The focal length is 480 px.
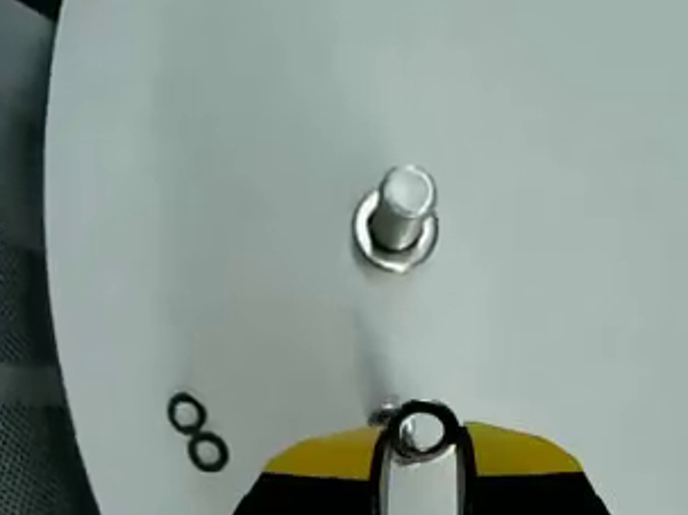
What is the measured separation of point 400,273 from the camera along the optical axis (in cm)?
21.7

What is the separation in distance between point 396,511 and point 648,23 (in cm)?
32.5

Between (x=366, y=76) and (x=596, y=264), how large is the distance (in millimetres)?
152

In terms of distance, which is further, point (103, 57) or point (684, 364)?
point (103, 57)

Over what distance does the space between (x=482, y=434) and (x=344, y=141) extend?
0.537ft

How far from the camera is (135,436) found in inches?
8.12

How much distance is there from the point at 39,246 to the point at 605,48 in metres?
0.35

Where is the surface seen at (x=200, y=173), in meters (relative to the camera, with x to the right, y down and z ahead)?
(-0.071, -0.040, 0.228)

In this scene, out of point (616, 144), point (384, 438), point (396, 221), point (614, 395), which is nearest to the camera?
point (384, 438)

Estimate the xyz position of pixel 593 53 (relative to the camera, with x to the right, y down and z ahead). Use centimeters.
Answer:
(14.6, -12.0, 23.7)

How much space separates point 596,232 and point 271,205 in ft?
0.53

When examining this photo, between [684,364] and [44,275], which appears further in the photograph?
[44,275]

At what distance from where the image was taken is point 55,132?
0.769ft

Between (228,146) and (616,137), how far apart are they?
207 millimetres

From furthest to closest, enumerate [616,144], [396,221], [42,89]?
[42,89], [616,144], [396,221]

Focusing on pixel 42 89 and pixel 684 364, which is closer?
pixel 684 364

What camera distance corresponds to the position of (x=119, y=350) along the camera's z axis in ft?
0.70

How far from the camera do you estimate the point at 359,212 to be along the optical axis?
0.673 feet

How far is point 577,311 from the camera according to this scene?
213 mm

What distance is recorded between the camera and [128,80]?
23.9 cm

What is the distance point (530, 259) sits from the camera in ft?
0.71

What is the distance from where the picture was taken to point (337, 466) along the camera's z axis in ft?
0.30

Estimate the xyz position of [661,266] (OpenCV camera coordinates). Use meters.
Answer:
(0.167, 0.008, 0.215)
